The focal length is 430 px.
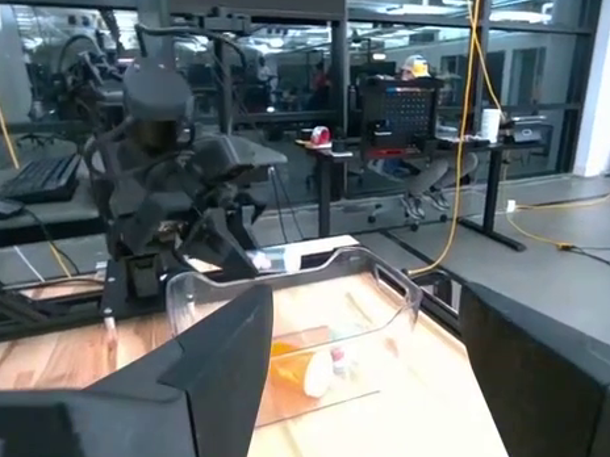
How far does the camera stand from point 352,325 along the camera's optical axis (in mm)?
567

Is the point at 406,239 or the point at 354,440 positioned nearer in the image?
the point at 354,440

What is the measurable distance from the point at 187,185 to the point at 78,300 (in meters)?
0.29

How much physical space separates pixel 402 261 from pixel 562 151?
3254 mm

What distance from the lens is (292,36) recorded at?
3.49 m

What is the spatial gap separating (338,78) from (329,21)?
454mm

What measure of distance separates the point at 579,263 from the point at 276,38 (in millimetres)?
2790

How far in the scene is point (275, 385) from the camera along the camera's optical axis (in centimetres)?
44.8

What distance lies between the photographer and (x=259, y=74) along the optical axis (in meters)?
3.50

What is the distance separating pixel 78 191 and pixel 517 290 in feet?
7.23

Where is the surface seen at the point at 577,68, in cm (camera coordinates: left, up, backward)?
(-299.5, 175.4, -444.9)

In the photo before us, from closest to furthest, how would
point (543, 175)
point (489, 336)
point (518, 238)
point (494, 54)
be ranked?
1. point (489, 336)
2. point (518, 238)
3. point (494, 54)
4. point (543, 175)

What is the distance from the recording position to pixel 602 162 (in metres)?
4.58

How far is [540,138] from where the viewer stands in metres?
2.73

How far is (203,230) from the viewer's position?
45.9cm

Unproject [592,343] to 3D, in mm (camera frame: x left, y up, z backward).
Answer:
(-48, -19, -68)

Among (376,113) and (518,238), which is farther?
(518,238)

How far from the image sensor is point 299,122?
361.0 centimetres

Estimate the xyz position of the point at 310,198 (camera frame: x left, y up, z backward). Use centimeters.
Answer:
(-6.0, 25.8, -372.4)

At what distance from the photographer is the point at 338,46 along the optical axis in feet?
11.70

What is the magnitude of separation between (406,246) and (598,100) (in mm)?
3155

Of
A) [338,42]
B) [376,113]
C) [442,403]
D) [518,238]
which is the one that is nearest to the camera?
[442,403]
